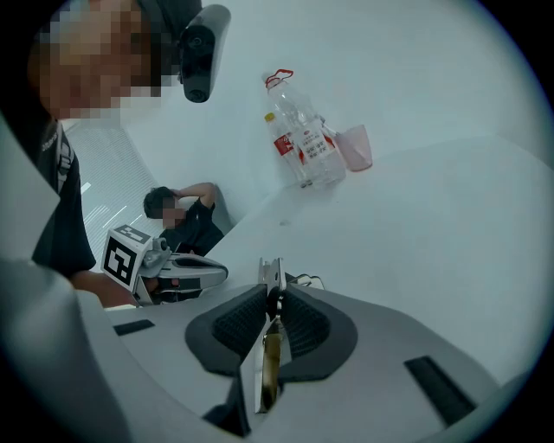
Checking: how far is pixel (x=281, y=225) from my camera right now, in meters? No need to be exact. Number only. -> 0.29
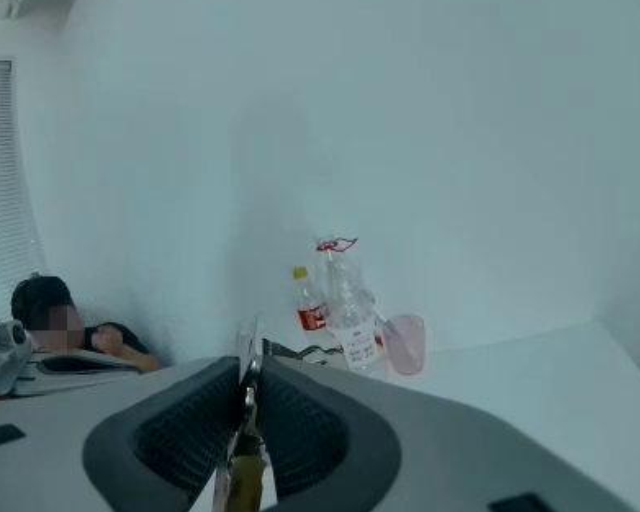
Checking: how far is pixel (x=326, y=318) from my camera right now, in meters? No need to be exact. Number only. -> 0.45
